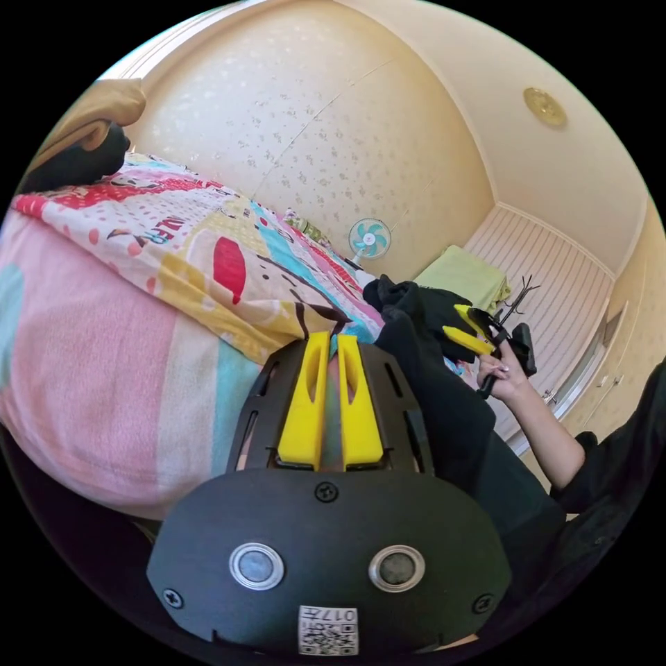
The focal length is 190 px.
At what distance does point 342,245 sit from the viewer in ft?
6.395

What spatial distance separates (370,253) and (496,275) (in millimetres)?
1766

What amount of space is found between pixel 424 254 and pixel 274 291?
284.1 centimetres

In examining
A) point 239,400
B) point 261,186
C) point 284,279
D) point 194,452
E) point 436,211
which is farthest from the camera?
point 436,211

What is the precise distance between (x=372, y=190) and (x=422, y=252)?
1.149m

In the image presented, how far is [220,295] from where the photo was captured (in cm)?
12.4

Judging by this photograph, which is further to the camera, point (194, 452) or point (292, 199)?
point (292, 199)

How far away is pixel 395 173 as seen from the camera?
1575 mm

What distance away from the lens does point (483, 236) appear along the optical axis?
2366 mm

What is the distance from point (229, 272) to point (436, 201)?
2843 mm

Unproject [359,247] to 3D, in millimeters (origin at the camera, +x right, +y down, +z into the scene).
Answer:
(222, -918, 1785)

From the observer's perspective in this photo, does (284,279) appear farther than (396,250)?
No

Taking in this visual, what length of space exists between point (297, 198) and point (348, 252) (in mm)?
798

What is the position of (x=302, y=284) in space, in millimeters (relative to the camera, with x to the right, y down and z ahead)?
(-49, -84, 278)

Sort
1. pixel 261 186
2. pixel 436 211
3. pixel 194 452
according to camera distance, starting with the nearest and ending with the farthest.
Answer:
pixel 194 452 → pixel 261 186 → pixel 436 211

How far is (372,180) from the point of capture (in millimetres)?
1574

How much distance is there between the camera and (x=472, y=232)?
2.470 meters

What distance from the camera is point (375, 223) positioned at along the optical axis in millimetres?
1657

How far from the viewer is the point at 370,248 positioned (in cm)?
176.4

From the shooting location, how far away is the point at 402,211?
1913mm

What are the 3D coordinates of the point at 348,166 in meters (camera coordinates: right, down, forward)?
(0.115, -1.648, 1.408)

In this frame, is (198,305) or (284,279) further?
(284,279)

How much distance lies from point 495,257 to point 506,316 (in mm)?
1082
